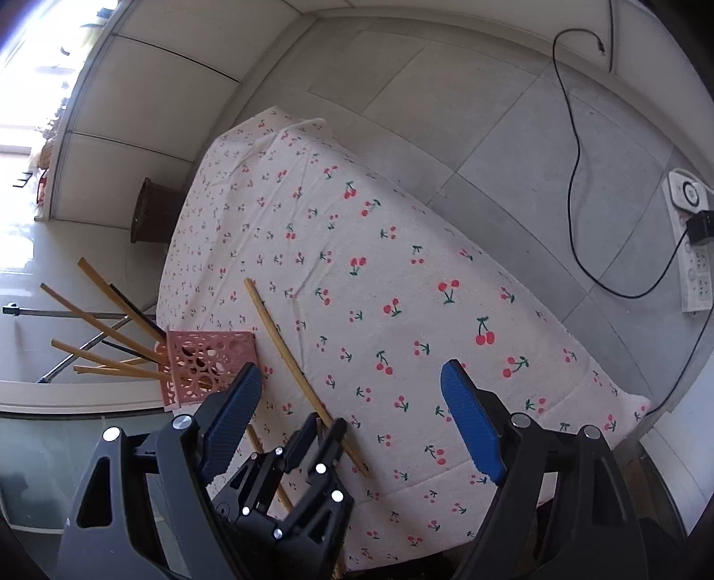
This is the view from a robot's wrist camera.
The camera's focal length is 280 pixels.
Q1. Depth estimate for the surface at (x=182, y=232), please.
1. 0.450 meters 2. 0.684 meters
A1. 1.

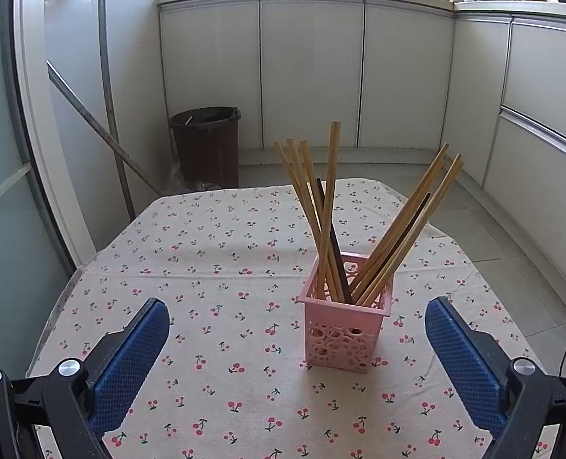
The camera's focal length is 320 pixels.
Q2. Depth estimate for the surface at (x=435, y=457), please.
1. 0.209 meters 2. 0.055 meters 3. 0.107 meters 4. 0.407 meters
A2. 1.

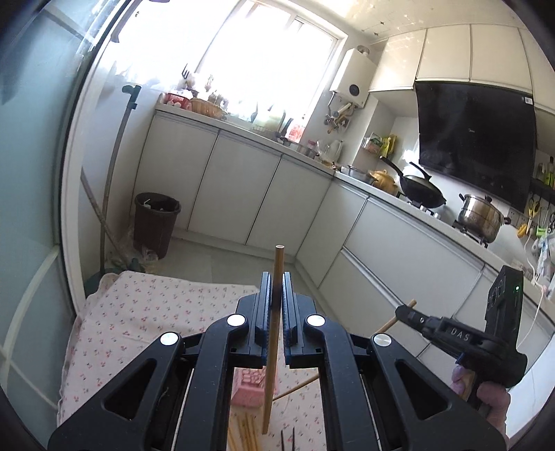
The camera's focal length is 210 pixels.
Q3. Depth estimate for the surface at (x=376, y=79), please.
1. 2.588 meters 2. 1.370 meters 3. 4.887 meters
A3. 2.

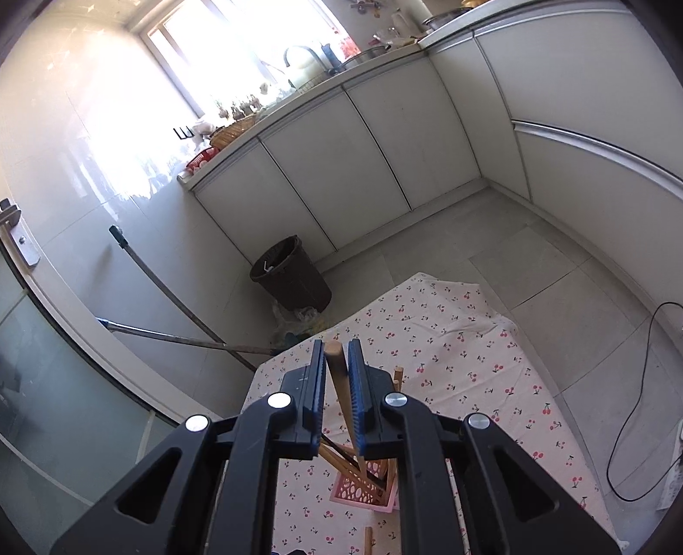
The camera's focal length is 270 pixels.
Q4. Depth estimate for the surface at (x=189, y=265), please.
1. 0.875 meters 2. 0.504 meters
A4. 1.

